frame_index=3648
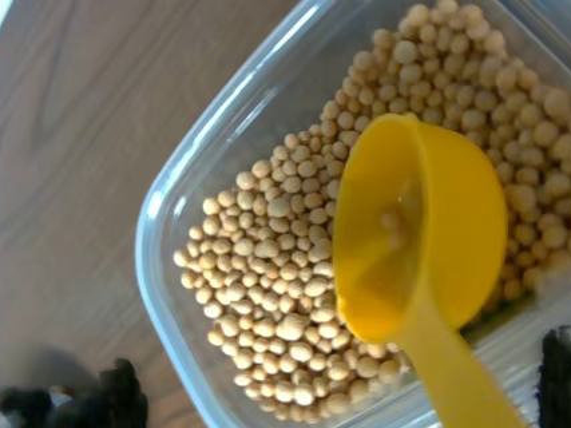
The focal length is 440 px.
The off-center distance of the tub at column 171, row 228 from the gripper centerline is 2 inches to the left.
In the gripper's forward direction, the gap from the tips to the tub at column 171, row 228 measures 3 inches.
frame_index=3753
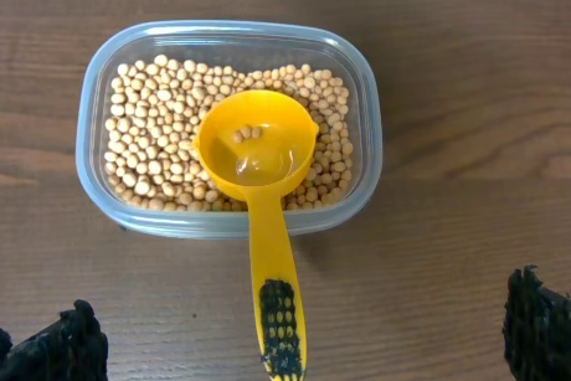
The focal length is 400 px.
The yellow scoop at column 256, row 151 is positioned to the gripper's left.
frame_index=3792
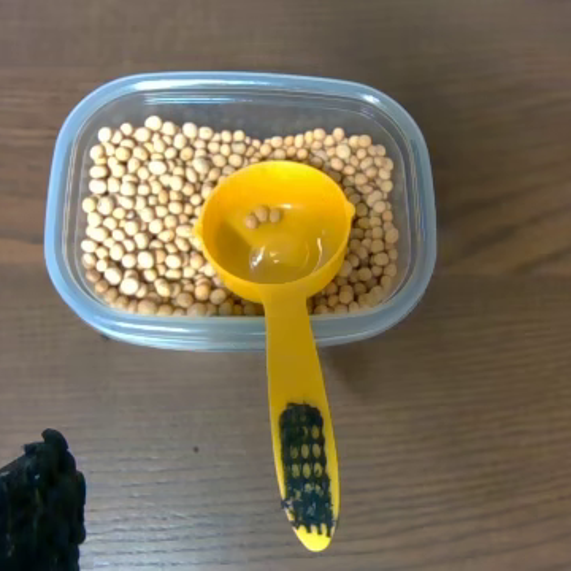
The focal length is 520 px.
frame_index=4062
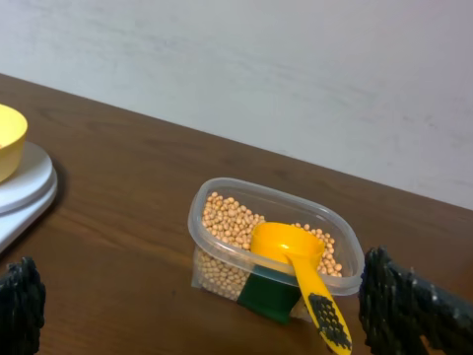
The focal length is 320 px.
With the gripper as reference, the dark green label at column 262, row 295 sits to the right.
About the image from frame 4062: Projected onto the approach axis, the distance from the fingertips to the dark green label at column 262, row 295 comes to 5 inches.
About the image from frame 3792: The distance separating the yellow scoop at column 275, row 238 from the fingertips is 6 inches.
